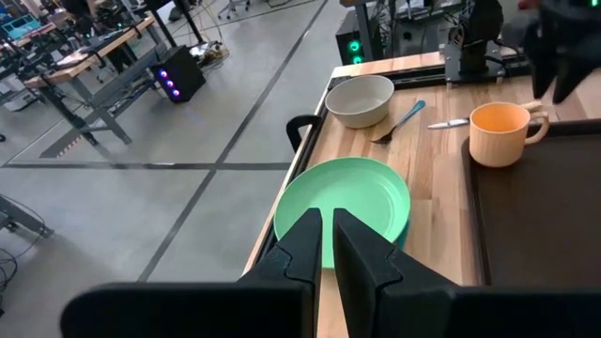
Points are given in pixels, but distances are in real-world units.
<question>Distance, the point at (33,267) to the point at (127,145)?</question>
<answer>1.40 meters.</answer>
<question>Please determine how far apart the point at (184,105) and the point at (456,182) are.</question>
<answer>3.43 meters.</answer>
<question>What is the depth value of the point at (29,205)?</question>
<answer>2.89 meters.</answer>
